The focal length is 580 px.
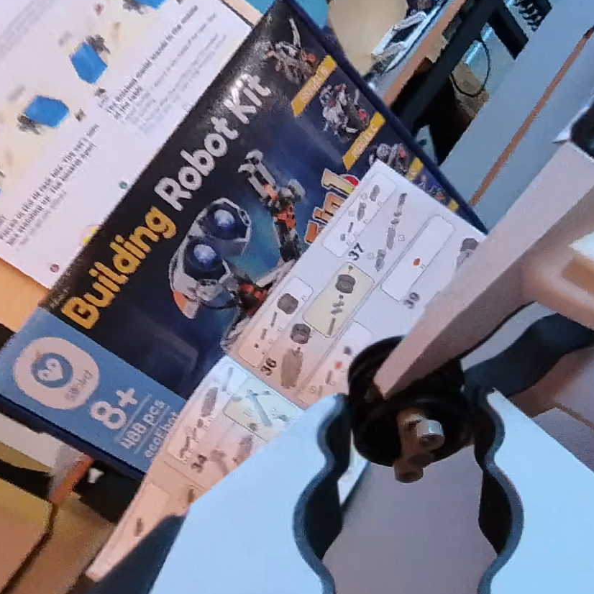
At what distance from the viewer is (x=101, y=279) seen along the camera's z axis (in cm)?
41.5

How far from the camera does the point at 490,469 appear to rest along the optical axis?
0.095m

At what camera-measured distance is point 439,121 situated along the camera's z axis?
7.892 feet

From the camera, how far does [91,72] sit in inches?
22.37

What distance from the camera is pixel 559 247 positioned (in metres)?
0.118

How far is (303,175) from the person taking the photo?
1.471 ft

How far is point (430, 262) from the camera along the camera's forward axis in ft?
1.420
